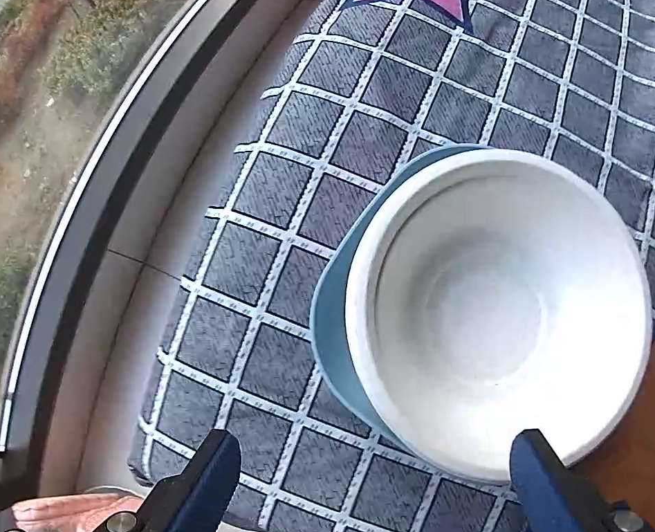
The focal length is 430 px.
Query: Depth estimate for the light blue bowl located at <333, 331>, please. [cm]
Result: 18.4 cm
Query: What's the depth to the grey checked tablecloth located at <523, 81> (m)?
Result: 0.227 m
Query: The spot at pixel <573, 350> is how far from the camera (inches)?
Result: 6.4 in
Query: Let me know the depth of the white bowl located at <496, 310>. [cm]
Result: 17.8 cm
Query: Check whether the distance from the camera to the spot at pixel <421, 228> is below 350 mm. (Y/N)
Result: Y
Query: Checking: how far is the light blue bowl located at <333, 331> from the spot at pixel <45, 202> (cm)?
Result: 101.3 cm
